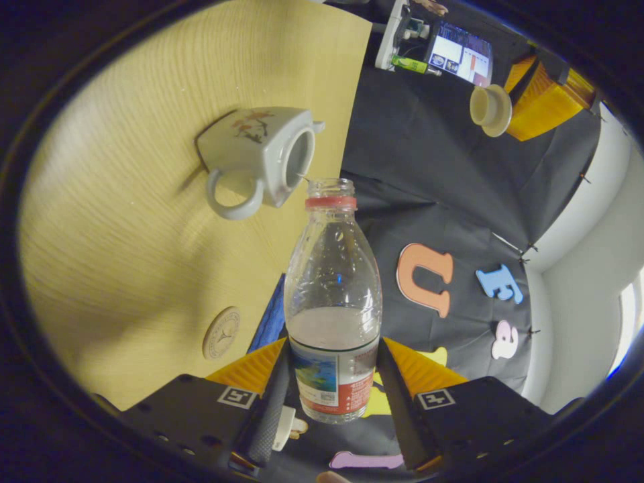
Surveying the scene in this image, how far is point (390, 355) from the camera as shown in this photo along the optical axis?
104 mm

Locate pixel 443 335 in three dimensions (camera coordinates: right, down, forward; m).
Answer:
(0.475, 0.424, 0.673)

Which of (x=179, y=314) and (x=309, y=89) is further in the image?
(x=309, y=89)

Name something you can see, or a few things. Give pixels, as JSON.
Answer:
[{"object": "worktop", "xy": [129, 255]}, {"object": "coaster", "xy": [221, 332]}, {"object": "water bottle", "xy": [333, 302]}, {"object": "teapot lid", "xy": [490, 109]}]

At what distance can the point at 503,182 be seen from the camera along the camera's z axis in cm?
84.6

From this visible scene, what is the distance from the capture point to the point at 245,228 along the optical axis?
0.309 m

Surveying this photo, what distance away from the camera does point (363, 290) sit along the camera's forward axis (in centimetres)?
10.8

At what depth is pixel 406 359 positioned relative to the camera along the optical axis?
95mm

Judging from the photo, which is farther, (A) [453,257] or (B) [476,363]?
(A) [453,257]

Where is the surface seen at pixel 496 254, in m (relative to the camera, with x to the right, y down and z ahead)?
(1.136, 0.090, 1.068)

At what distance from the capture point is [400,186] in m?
1.072

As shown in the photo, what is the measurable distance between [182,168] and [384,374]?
9.02 inches

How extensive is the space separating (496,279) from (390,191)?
870mm

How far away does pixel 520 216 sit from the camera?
3.143ft

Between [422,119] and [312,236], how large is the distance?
3.408 ft

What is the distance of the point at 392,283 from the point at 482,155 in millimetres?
898

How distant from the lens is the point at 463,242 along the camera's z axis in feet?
3.373

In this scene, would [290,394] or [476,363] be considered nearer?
[290,394]
